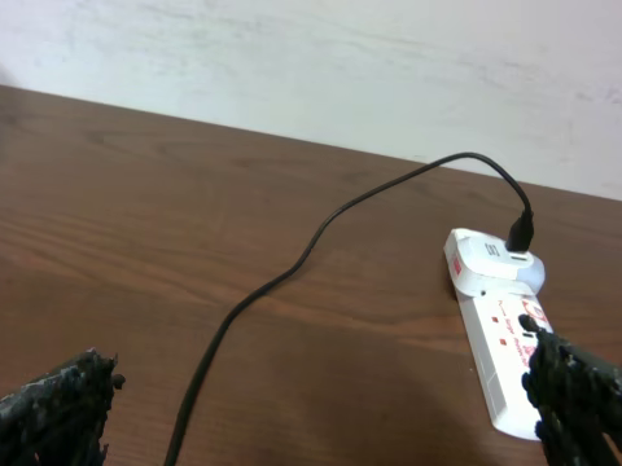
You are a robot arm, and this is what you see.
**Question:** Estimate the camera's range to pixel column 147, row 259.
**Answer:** 35.8 cm

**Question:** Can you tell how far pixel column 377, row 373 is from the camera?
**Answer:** 29.7 cm

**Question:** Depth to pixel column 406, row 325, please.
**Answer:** 34.0 cm

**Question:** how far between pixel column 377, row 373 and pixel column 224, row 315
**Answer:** 12.1 cm

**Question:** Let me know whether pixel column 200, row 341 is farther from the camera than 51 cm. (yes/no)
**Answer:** No

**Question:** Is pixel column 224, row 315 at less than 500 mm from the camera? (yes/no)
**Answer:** Yes

